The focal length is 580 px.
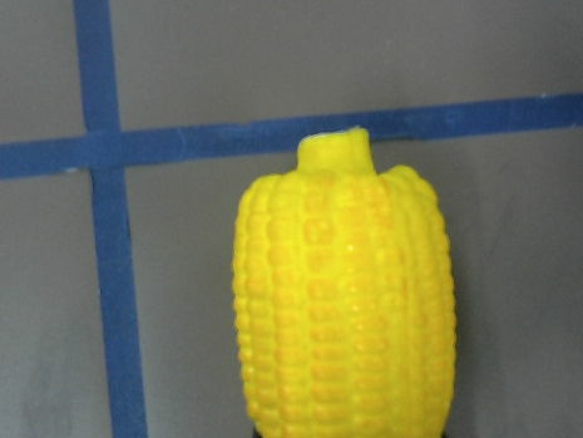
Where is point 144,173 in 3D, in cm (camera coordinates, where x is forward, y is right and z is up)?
(17.1, -4.3, 1.3)

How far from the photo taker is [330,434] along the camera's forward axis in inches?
4.82

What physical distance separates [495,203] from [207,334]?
95 millimetres

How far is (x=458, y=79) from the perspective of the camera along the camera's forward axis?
0.575ft

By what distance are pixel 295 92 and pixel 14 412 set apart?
0.406 ft

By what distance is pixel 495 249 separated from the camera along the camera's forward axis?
0.17 meters

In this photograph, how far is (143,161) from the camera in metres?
0.17

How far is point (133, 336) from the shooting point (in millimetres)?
169

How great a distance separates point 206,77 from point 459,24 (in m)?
0.08

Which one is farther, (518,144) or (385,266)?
(518,144)

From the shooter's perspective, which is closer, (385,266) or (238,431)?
(385,266)

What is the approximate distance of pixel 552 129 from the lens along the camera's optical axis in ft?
0.58

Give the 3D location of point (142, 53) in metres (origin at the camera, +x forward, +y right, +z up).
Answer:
(0.171, -0.043, 0.048)

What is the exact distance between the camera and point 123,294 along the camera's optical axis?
0.17m

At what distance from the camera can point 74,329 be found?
0.554ft

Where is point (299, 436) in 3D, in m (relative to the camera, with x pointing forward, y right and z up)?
(0.124, 0.002, -0.047)

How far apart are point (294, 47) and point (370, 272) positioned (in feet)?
0.26

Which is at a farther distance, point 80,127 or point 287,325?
point 80,127

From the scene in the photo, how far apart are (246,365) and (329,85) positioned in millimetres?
86

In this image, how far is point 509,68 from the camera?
17.6 cm
